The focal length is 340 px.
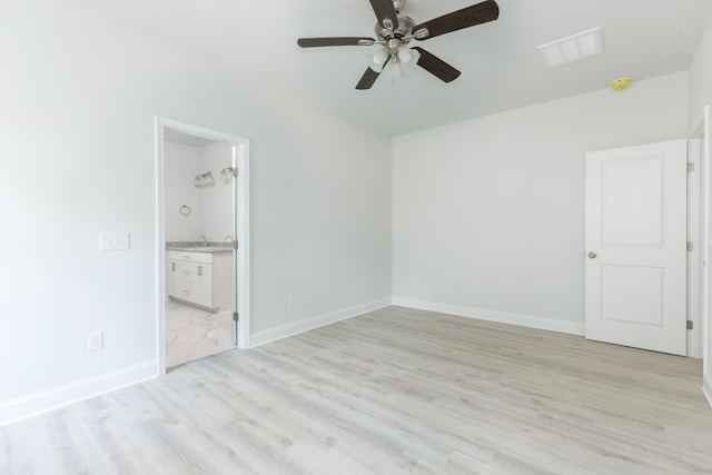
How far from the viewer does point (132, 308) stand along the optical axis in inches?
103

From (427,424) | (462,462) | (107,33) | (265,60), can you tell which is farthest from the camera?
(265,60)

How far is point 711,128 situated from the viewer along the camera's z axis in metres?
2.40

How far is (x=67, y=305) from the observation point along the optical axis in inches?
90.9

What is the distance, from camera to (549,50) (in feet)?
9.27

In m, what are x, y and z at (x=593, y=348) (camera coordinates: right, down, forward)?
(2.40, 1.12, 3.40)

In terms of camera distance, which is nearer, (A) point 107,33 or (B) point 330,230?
(A) point 107,33

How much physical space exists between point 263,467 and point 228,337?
7.42 feet

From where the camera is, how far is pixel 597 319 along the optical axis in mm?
3609

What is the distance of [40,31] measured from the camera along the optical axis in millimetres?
2188

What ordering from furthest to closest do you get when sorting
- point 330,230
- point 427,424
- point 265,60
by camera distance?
point 330,230 → point 265,60 → point 427,424

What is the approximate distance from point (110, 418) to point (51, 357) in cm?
60

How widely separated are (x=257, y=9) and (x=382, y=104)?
191 centimetres

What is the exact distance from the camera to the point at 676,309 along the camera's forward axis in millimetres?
3221

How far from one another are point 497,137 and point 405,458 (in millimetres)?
3955

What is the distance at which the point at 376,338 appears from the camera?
3.75 meters

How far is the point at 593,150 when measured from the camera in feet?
12.3

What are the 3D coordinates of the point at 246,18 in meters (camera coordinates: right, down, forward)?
(-0.80, -1.59, 2.45)

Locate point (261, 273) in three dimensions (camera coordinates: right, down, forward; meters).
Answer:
(-1.00, 0.38, 3.58)

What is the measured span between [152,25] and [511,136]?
12.9ft

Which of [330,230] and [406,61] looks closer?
[406,61]

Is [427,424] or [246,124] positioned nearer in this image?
[427,424]

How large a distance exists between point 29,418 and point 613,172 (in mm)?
5288
